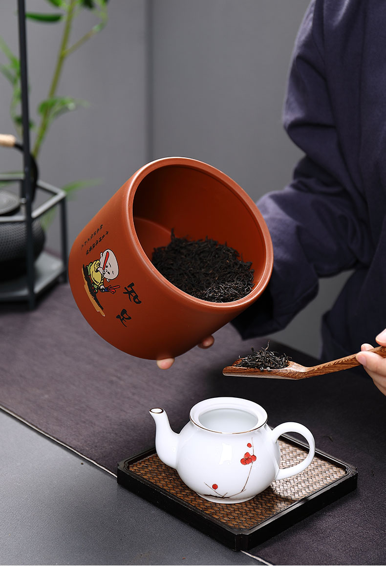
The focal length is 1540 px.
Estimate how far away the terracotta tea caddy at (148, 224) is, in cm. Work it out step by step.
Opposite edges: (91, 327), (245, 193)
Real size ~ 21.7 cm
Size in the image = sqrt((245 - 91)**2 + (327 - 193)**2) = 204 px
Distance from the camera = focal length * real size / size in the image = 1540 * 21.7 / 204 = 163.8 cm
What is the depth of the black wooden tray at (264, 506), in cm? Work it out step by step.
Opposite edges: (131, 492), (355, 468)
Real size ~ 22.9 cm
Size in the image = sqrt((355 - 131)**2 + (492 - 468)**2) = 225 px
Distance from the camera = focal length * real size / size in the image = 1540 * 22.9 / 225 = 156.7 cm
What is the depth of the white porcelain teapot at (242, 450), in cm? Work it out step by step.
Opposite edges: (156, 450), (314, 450)
Real size ~ 15.9 cm
Size in the image = 314 - 156 = 158 px
Distance from the camera = focal length * real size / size in the image = 1540 * 15.9 / 158 = 155.0 cm
